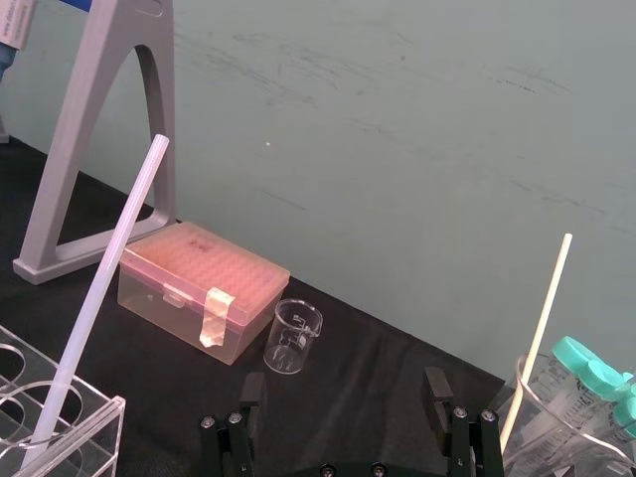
<question>The point at (x=607, y=412) and the point at (x=496, y=244): how much farther off is the second one, in metres? No need to be exact.</question>
<answer>About 0.39 metres further away.</answer>
<question>Is the point at (x=544, y=250) at a shallower depth than the point at (x=48, y=103)?</question>
<answer>yes</answer>
<question>Between the point at (x=296, y=111) and the point at (x=48, y=103), what's the distance, in metres? No need to be exact.</question>
<answer>roughly 0.57 metres</answer>
<question>How far off is the point at (x=607, y=412) from the point at (x=243, y=296), in metres? No need to be exact.</question>
<answer>It comes to 0.26 metres.</answer>
